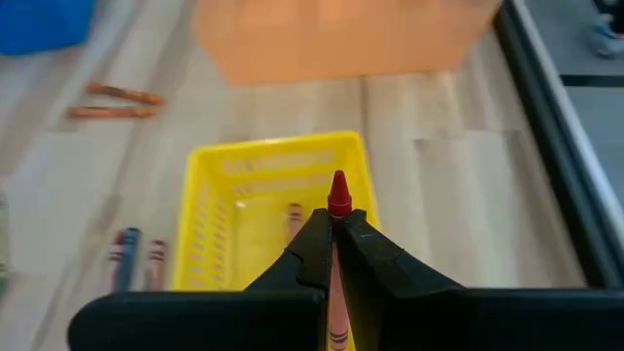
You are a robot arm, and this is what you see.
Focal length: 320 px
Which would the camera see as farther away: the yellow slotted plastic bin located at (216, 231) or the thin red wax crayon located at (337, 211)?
the yellow slotted plastic bin
